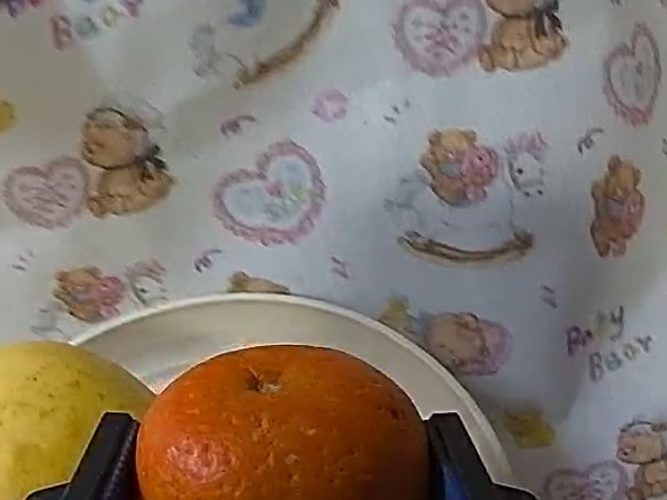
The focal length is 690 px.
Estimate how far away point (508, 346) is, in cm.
21.6
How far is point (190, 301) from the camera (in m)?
0.235
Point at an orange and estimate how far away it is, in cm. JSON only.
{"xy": [281, 475], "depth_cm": 9.0}
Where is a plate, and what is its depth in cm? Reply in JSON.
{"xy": [337, 319], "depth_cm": 21.1}
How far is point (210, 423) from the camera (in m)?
0.096
